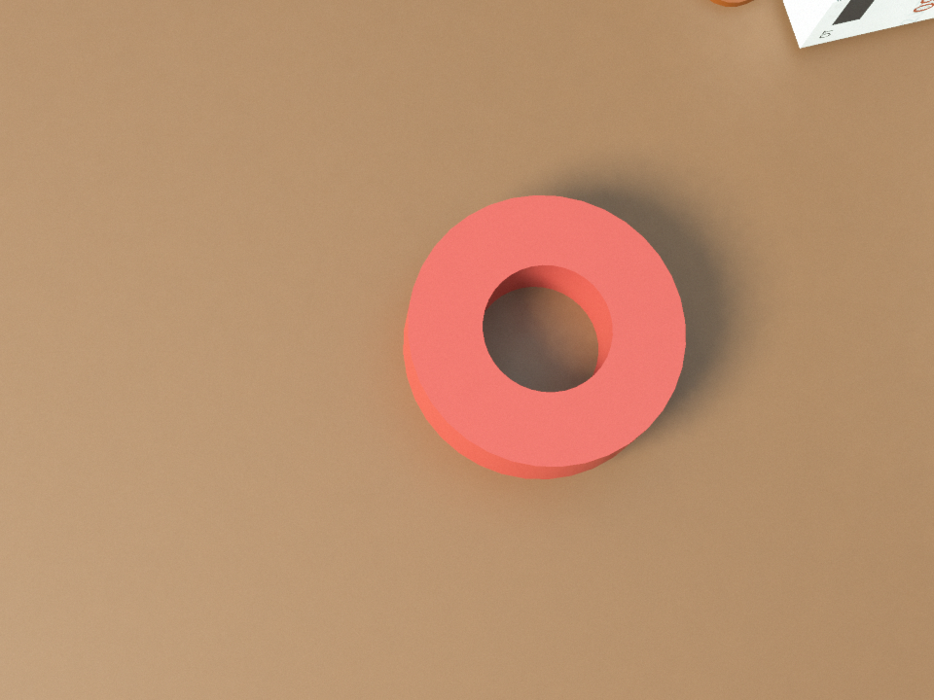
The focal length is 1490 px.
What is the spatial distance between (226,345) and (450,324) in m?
0.058

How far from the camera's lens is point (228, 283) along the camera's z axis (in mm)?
378

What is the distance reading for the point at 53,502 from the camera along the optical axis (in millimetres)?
360

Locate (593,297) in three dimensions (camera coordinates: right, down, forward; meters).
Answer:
(0.032, -0.013, 0.372)

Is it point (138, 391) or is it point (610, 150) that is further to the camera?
point (610, 150)

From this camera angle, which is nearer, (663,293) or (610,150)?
(663,293)

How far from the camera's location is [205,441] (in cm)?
36.7

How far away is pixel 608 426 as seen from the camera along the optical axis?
1.177 ft

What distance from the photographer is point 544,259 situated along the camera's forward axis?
367mm

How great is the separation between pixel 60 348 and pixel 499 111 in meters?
0.129

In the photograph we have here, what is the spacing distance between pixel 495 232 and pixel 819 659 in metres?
0.132

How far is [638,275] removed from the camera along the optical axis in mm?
369

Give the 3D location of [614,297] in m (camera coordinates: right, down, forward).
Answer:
(0.036, -0.013, 0.367)

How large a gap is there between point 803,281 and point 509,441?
0.314 feet

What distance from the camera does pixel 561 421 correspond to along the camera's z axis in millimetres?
358

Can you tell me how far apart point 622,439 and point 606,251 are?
0.047m

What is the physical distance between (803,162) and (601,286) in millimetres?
75

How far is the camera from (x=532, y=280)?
37.9 centimetres

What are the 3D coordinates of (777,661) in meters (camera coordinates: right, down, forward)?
(0.077, 0.077, 0.368)

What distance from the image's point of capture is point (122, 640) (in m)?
0.354
